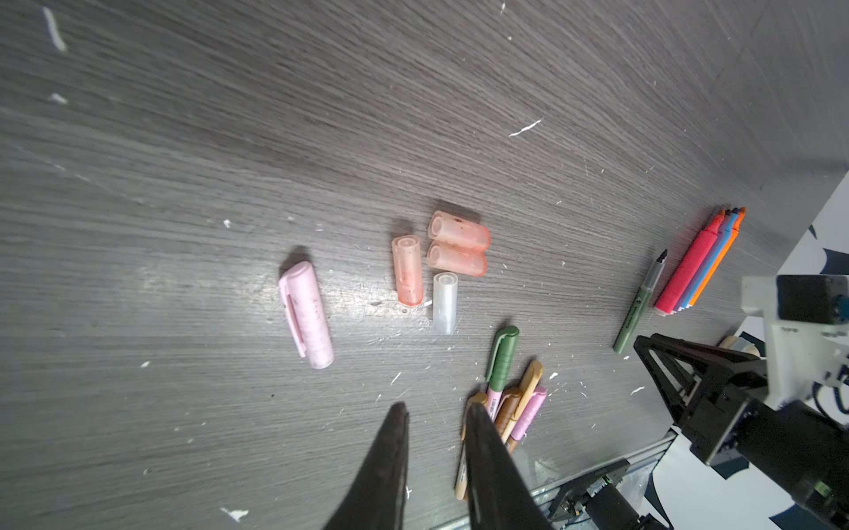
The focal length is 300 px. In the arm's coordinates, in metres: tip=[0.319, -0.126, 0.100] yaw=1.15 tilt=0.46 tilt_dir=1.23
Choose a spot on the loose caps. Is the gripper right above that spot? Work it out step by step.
Loose caps: at (452, 250)
Spot straight below the gripper: (360, 285)
Error right in the picture ≈ 0.052 m
Error up in the picture ≈ 0.014 m
Picture right, in the arm's axes = (cos(yaw), sin(yaw)) = (cos(1.15), sin(1.15)) = (0.408, 0.913)
Picture up, in the arm's axes = (-sin(yaw), cos(yaw)) = (-0.913, 0.408)
Move = error right * picture right + error up * picture up = 0.052 * (0.408, 0.913) + 0.014 * (-0.913, 0.408) = (0.008, 0.053) m
Goal = tip + move = (0.319, -0.126) + (0.008, 0.053) = (0.327, -0.073) m
Length of the move = sqrt(0.008^2 + 0.053^2) = 0.054 m
Lined up (within 0.02 m)? 0.054 >= 0.02, so no
